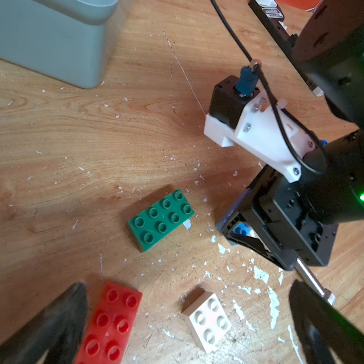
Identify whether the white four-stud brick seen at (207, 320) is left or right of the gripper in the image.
right

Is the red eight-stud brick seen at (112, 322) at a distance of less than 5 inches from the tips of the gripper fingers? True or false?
true

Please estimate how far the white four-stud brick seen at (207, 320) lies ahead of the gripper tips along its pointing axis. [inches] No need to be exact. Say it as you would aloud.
two inches

